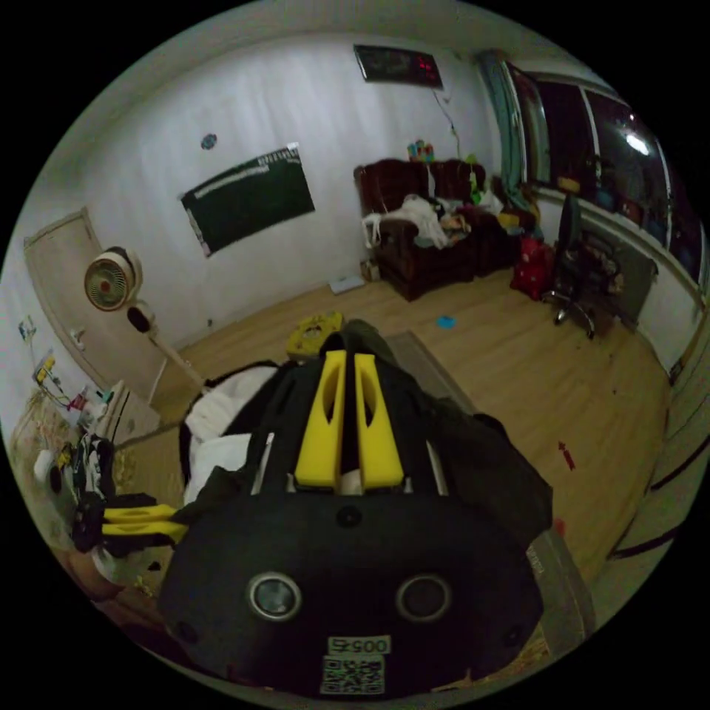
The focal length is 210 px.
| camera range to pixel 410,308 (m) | 2.06 |
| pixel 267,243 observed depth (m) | 2.19 |
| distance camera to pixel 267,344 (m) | 2.11 |
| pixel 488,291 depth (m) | 2.03 |
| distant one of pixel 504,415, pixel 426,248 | pixel 426,248 |
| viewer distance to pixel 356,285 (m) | 2.59 |
